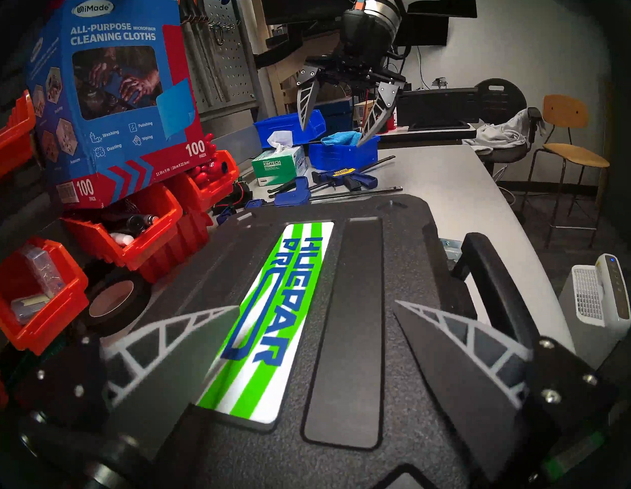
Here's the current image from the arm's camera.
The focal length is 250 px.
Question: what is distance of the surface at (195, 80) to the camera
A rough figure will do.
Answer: 51 centimetres

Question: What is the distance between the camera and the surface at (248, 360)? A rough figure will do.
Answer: 10 centimetres

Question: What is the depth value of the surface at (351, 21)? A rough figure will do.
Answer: 25 centimetres

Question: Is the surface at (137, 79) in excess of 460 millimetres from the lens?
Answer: no

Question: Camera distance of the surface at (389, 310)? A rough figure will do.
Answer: 11 centimetres

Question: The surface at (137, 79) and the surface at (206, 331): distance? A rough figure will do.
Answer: 31 centimetres

